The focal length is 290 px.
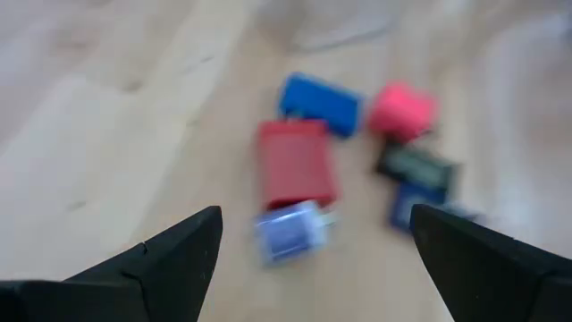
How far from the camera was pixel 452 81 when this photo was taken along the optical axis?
30.2 cm

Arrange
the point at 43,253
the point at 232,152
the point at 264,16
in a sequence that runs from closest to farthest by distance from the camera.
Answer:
the point at 43,253 < the point at 232,152 < the point at 264,16

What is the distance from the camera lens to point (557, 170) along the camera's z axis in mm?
279

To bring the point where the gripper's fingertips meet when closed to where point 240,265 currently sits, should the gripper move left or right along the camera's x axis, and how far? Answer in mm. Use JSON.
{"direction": "left", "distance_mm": 39}

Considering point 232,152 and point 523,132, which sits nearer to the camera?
point 232,152

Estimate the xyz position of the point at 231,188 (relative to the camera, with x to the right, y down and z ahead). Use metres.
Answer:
(-0.039, 0.017, 0.198)

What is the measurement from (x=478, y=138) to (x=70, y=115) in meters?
0.338

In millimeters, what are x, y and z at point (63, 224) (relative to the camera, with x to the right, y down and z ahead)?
(-130, 35, 165)

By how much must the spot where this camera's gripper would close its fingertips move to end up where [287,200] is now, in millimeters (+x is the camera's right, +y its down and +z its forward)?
(-11, 4, 70)

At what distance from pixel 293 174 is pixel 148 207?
3.67 inches

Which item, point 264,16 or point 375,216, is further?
point 264,16

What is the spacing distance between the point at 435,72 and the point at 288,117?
18.4 cm

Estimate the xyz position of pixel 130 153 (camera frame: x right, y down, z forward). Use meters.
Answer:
(-0.106, -0.007, 0.192)

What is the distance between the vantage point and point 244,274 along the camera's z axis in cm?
17.7

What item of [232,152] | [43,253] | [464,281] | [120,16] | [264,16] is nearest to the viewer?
[464,281]

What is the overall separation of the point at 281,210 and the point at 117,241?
0.098 meters

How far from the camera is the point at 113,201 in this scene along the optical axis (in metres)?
0.177

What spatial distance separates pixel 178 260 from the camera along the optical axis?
0.074 meters

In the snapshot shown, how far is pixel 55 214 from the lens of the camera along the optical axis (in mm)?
167

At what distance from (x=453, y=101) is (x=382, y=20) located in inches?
4.71

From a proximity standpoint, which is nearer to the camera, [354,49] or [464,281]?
[464,281]

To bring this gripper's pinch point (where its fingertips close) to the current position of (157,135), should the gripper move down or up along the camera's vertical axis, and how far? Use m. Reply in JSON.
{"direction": "up", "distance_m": 0.039}

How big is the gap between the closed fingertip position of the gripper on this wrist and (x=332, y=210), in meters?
0.102

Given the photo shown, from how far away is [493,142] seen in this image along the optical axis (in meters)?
0.276

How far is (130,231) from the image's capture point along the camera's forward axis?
17.2cm

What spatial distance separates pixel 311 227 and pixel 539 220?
21.7 cm

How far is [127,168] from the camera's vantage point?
0.188 metres
